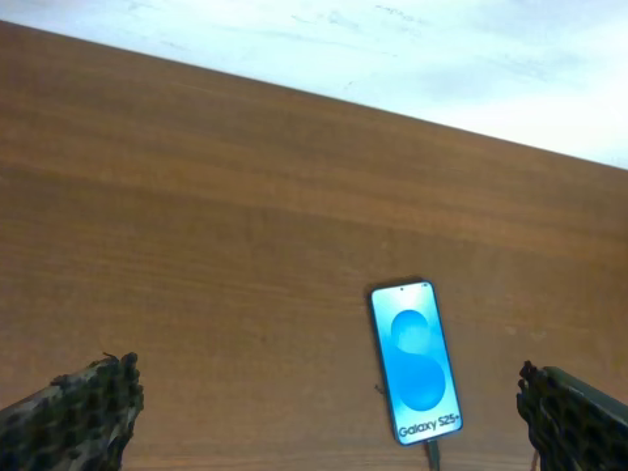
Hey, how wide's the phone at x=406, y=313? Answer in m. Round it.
0.07
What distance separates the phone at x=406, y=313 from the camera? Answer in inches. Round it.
18
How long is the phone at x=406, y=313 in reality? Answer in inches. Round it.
6
